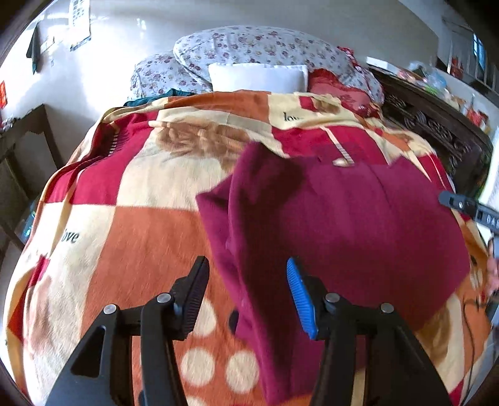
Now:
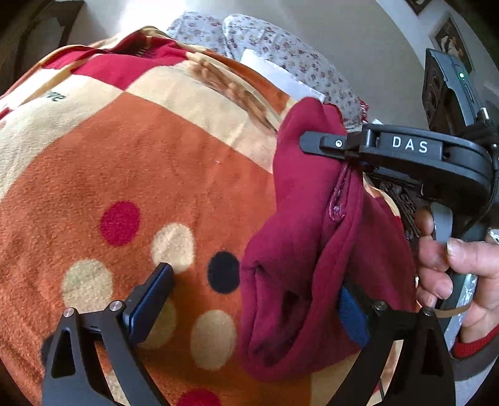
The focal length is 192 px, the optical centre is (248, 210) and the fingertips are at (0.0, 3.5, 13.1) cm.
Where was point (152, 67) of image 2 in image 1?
[126, 166]
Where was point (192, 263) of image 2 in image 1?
[217, 324]
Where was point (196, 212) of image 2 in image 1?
[208, 285]
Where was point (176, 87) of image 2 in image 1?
[149, 180]
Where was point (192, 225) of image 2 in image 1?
[209, 296]
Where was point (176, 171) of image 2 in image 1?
[183, 257]
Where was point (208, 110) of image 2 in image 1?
[184, 186]
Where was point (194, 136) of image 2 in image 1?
[183, 219]
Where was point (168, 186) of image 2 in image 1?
[181, 272]
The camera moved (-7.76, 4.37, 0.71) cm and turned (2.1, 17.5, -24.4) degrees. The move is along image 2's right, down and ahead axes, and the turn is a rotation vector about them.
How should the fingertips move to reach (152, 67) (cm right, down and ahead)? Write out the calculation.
Same point in image 1: (126, 166)
Lens distortion: too large to triangulate
Depth by eye: about 16.7 cm
Right of the camera: about -11.9 cm
Down from the camera: about -17.7 cm
Offset = (right, down, depth) - fingertips = (-11.9, -17.7, 16.7) - (0.0, 3.5, 13.1) = (-11.9, -21.2, 3.6) cm
Between the fingers? no
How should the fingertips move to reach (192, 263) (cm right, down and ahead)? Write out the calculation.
Same point in image 1: (217, 324)
Lens distortion: too large to triangulate
Depth by eye: about 12.1 cm
Right of the camera: about -3.8 cm
Down from the camera: about 3.6 cm
Offset = (right, down, depth) - fingertips = (-3.8, 3.6, 12.1) - (0.0, 3.5, 13.1) = (-3.8, 0.1, -1.0) cm
Between the fingers? maybe
